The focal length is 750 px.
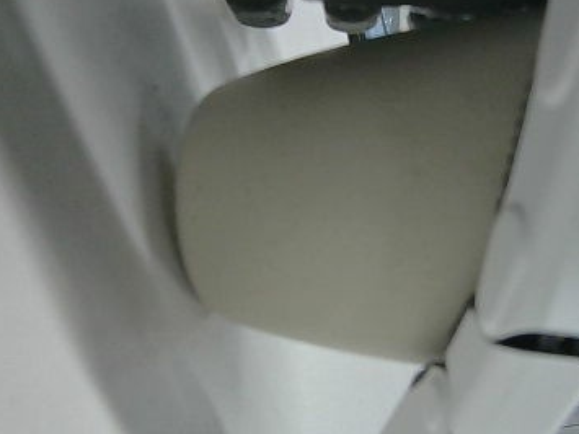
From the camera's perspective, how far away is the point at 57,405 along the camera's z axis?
11.0 centimetres

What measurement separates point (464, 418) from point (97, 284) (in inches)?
2.45

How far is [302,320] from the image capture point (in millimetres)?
128

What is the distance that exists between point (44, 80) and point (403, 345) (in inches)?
2.82

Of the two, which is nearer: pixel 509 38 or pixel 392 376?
pixel 509 38

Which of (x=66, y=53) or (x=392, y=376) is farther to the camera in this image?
(x=392, y=376)

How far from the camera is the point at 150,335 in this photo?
14.2 centimetres

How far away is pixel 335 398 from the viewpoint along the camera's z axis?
26.8 centimetres

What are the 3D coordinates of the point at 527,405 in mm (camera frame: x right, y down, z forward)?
(32, 25, 100)

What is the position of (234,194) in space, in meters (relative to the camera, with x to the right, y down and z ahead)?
(-0.009, -0.004, 0.127)

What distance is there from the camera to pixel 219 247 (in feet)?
0.43

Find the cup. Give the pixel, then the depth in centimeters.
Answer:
[341, 214], 11.6 centimeters

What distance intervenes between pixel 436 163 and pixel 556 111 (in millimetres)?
29

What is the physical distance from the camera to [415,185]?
111 millimetres

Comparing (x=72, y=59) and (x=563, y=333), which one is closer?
(x=563, y=333)

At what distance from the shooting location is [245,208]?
126 millimetres

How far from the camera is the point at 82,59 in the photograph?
139 millimetres
